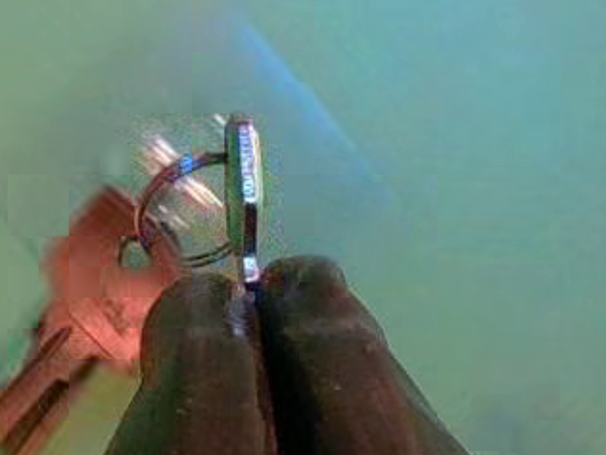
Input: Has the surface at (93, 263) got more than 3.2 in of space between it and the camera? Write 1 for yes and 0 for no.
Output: 1
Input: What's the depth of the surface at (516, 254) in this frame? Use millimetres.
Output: Around 146 mm.
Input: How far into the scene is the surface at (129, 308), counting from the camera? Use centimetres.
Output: Around 13.4 cm.
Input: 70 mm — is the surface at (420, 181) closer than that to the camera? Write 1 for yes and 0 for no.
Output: 0
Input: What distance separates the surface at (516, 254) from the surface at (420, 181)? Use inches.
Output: Around 0.8 in.
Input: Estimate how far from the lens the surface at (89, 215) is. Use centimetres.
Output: Around 13.8 cm.
